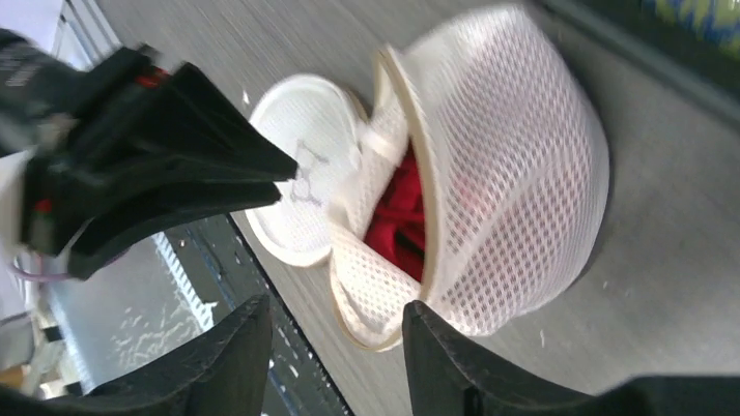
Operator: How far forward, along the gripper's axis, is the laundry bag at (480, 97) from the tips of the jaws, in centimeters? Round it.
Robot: around 11 centimeters
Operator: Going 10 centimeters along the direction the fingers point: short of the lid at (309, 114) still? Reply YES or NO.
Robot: YES
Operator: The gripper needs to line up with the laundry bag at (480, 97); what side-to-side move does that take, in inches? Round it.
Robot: right by 3 inches
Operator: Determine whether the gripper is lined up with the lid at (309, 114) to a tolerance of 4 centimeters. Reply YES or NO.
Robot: NO
